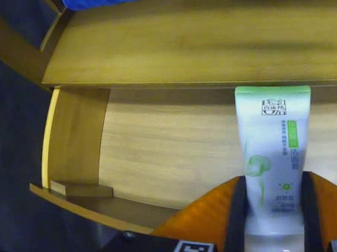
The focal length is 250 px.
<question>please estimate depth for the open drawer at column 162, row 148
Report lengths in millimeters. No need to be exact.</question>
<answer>361</answer>
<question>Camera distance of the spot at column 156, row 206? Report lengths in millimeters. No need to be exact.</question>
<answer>344</answer>
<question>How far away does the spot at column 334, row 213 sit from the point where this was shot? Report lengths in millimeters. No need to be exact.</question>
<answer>83</answer>
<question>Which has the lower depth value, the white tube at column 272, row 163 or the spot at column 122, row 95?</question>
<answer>white tube at column 272, row 163</answer>
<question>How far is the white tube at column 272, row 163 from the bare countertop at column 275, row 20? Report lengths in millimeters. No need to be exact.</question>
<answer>172</answer>
